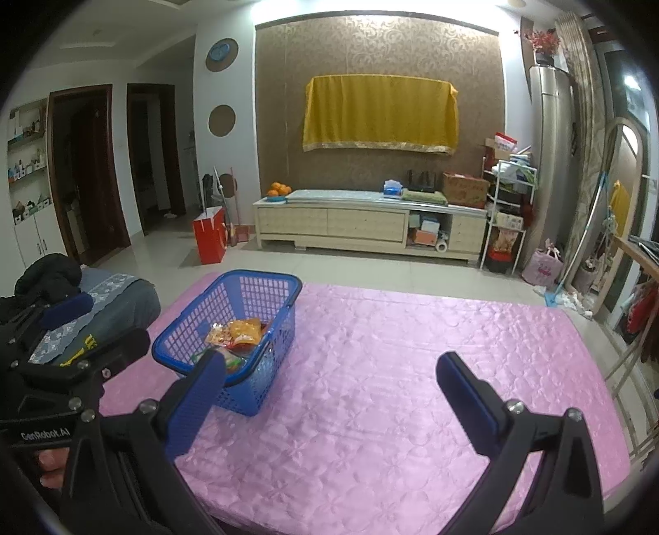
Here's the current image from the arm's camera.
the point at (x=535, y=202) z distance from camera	1.3 m
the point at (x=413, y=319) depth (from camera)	0.5 m
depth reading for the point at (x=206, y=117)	1.7 m
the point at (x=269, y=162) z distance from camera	1.9 m
